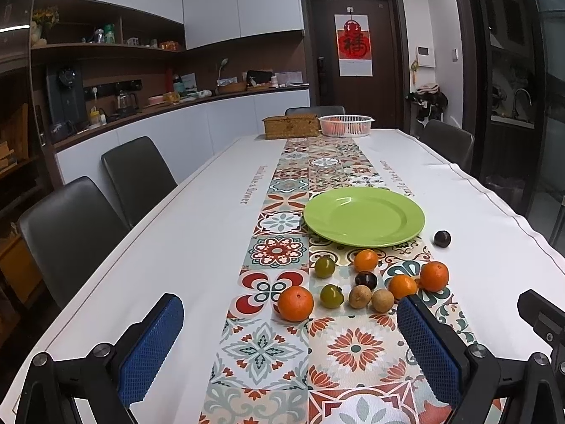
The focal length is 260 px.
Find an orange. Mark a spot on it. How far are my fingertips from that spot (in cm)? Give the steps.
Where the fingertips would meet: pixel (289, 289), depth ≈ 13.1 cm
Orange: pixel (296, 301), depth ≈ 27.3 cm
Forward = object depth − fingertip depth = 27.3 − 13.1 = 14.2 cm
Right of the fingertips ≈ 0.7 cm
Down from the fingertips ≈ 5.2 cm
Straight-line distance = √(forward² + right² + down²) = √(14.2² + 0.7² + 5.2²) = 15.1 cm
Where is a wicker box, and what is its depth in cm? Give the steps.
Pixel: (296, 125)
Edges: (264, 127), (319, 124)
Size in the image = √((319 − 264)² + (127 − 124)²) = 55 px
Actual size ≈ 25.9 cm
Depth = focal length × actual size ÷ size in the image = 260 × 25.9 ÷ 55 = 122.4 cm
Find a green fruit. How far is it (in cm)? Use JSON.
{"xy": [331, 294], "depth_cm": 28.7}
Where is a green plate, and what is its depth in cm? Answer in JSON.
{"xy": [350, 216], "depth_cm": 47.3}
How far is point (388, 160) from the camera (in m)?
0.776
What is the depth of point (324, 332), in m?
0.264
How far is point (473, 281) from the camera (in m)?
0.292
